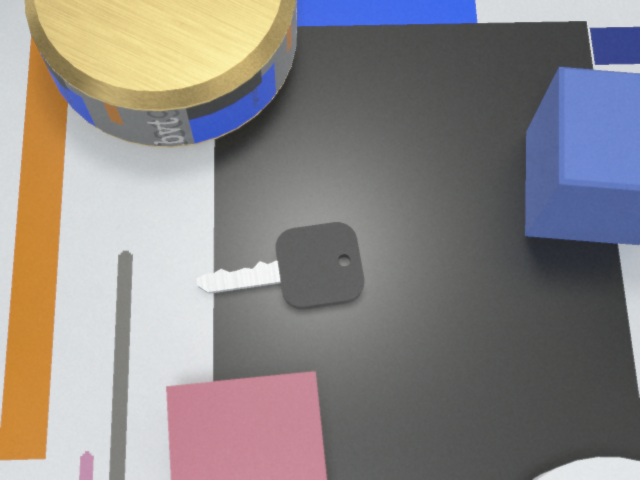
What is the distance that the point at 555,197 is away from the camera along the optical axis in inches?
10.79

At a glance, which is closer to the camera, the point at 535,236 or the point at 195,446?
the point at 195,446

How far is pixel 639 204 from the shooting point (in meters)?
0.274

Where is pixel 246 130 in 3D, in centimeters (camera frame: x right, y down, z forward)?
(-2.4, -3.6, 31.8)

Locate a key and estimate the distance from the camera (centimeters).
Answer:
(303, 268), 29.9 centimeters

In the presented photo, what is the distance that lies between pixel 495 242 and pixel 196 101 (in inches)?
4.11

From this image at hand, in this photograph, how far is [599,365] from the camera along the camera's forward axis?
293 mm

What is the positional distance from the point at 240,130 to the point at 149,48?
4.4cm

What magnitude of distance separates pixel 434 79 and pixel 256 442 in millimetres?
141

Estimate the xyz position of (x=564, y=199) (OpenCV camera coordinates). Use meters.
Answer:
(0.070, -0.012, 0.275)

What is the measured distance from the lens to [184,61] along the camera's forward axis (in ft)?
0.940

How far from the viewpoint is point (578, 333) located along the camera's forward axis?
29.7 cm

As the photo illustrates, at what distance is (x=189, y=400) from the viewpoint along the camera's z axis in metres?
0.260

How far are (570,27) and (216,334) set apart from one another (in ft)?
0.532

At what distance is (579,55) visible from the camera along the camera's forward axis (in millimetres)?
329

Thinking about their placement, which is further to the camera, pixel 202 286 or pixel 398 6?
pixel 398 6

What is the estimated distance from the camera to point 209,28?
0.952 feet
